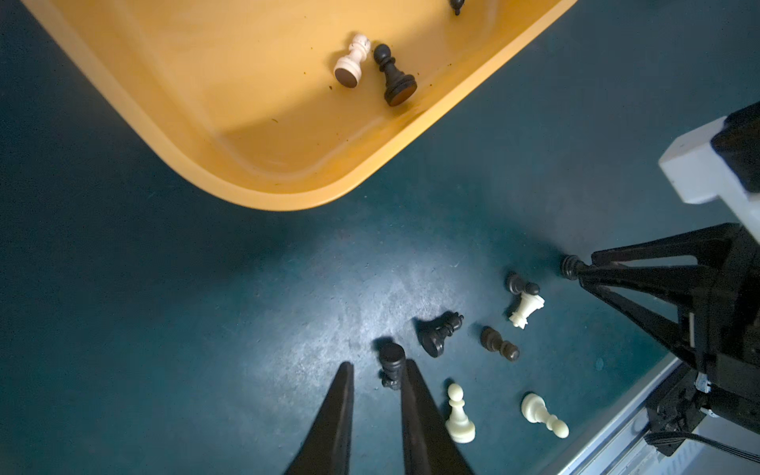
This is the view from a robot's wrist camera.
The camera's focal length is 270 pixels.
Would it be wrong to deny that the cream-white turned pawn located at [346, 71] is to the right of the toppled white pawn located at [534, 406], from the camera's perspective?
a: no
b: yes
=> a
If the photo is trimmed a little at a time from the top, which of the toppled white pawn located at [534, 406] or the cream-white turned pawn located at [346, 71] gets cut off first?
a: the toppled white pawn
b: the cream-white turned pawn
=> b
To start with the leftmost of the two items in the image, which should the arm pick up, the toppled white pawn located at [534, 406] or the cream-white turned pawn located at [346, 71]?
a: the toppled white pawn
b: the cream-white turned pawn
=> b
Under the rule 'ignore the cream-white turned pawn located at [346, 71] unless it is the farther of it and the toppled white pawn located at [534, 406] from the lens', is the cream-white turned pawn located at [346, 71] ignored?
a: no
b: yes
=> b
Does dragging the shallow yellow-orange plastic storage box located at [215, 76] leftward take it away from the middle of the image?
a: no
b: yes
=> b
